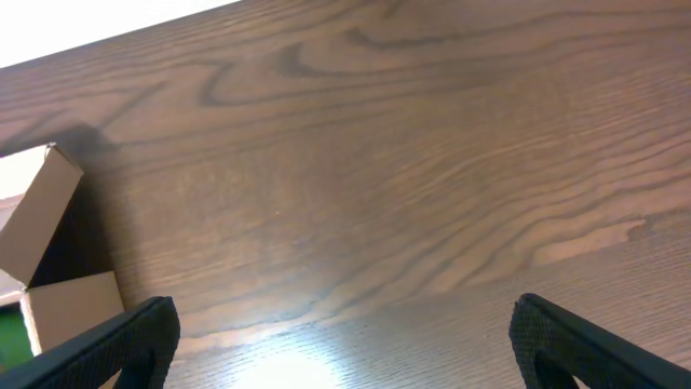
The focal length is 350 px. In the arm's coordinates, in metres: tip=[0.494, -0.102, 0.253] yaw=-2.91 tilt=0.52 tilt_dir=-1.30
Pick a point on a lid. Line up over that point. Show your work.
Lid: at (39, 173)
Going straight down, the gripper lands at: (349, 252)
Error right in the picture ≈ -0.273 m
Error up in the picture ≈ 0.071 m
Picture right, in the arm's axes = (cos(yaw), sin(yaw)) = (cos(-2.91), sin(-2.91)) = (-0.973, -0.230)
Picture up, in the arm's axes = (-sin(yaw), cos(yaw)) = (0.230, -0.973)
Move = error right * picture right + error up * picture up = -0.273 * (-0.973, -0.230) + 0.071 * (0.230, -0.973) = (0.282, -0.006) m
New position = tip + move = (0.494, -0.102) + (0.282, -0.006) = (0.776, -0.108) m
Length of the move = sqrt(0.282^2 + (-0.006)^2) = 0.282 m
Lined up before moving (within 0.02 m)? 0.282 >= 0.02, so no
